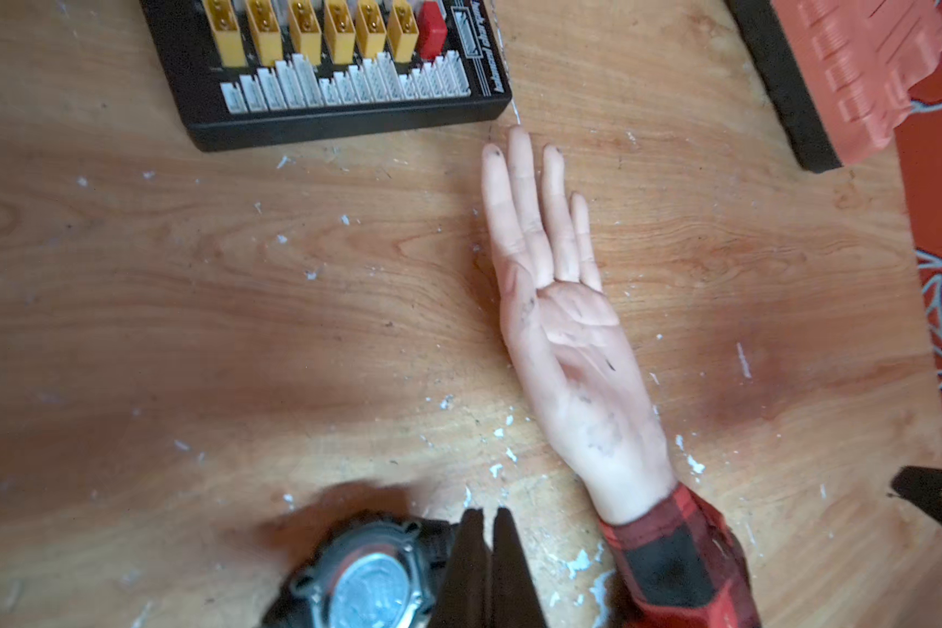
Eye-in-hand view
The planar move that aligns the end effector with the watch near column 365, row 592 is five centimetres left and six centimetres down.
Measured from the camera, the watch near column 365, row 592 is fourteen centimetres away.
